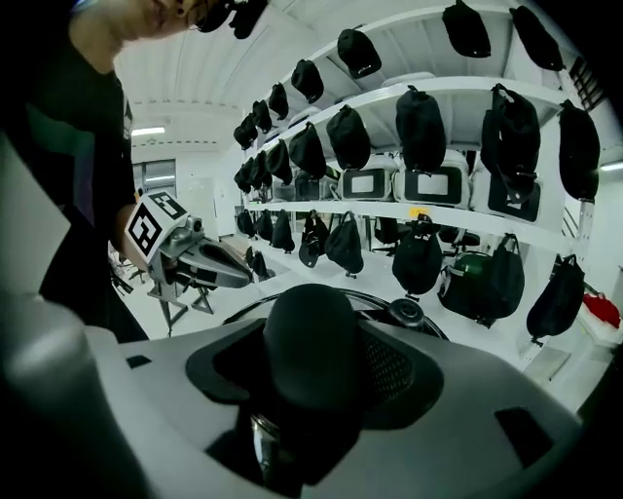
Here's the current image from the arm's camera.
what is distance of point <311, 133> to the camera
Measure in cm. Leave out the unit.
54.0

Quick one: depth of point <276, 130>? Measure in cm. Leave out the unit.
96.9

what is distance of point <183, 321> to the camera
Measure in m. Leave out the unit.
1.193

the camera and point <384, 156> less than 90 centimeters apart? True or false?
True.

